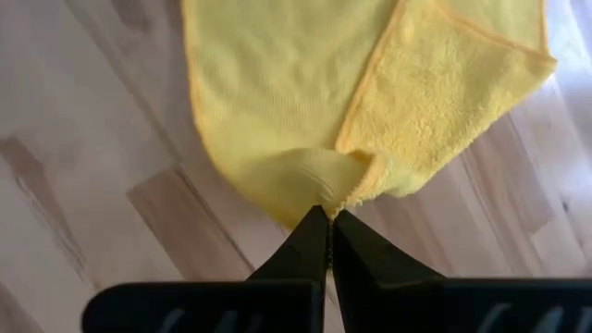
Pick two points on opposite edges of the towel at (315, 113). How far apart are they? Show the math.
Actual size ~ 23.6 cm
Opposite edges: (193, 113), (502, 113)
Size in the image = 502 - 193 = 309 px
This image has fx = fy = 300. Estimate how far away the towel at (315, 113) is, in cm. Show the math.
Depth = focal length * actual size / size in the image = 300 * 23.6 / 309 = 22.9 cm
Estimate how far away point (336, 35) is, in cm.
21.7
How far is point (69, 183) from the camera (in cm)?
19.2
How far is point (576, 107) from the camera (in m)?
0.279
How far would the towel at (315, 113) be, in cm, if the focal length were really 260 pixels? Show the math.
Depth = focal length * actual size / size in the image = 260 * 23.6 / 309 = 19.9 cm
